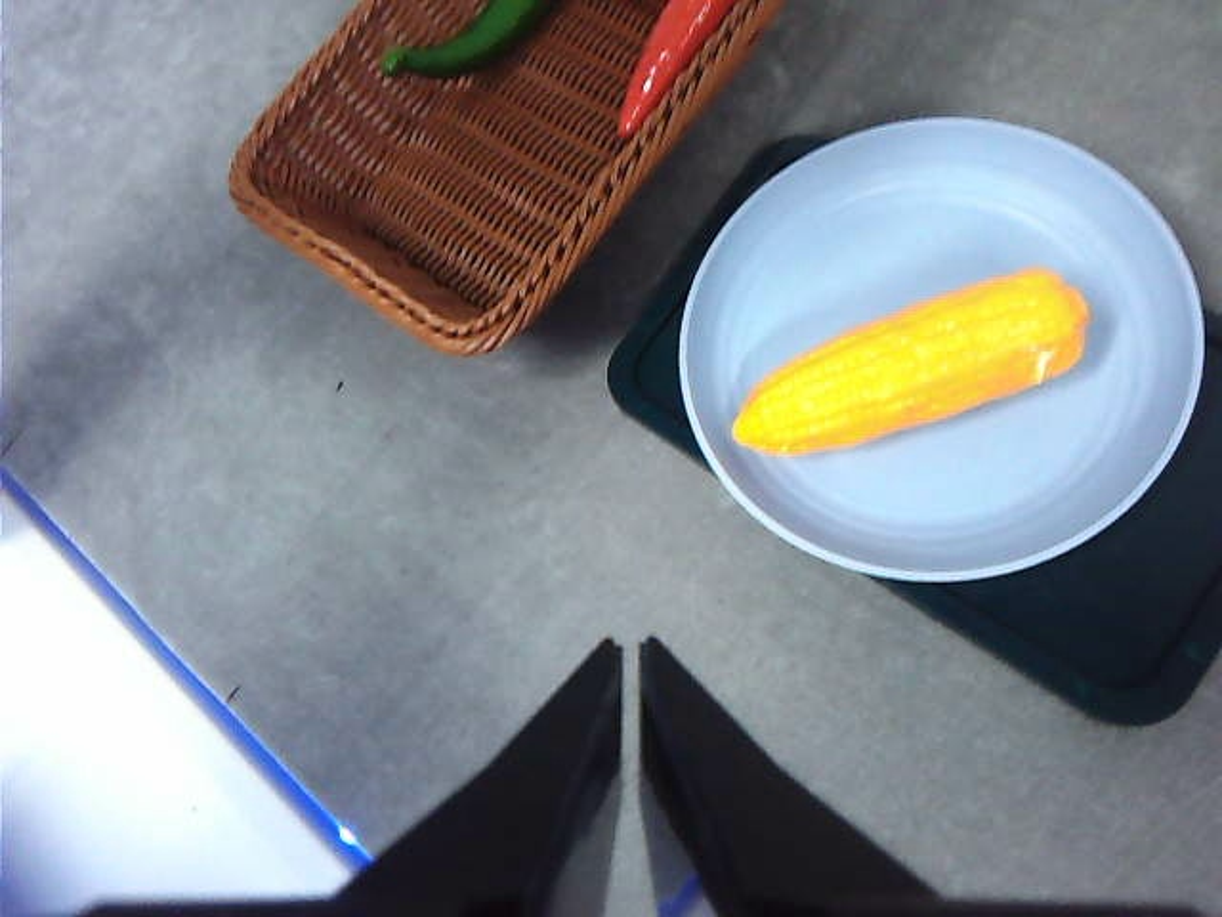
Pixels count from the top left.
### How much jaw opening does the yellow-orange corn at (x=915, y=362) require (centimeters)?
4.5cm

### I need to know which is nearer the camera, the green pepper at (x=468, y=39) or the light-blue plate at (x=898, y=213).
the light-blue plate

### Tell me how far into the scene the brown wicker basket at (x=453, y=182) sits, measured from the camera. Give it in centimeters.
45.4cm

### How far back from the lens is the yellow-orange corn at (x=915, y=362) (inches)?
12.8in

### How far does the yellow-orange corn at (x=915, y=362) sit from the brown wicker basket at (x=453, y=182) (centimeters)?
26.1cm

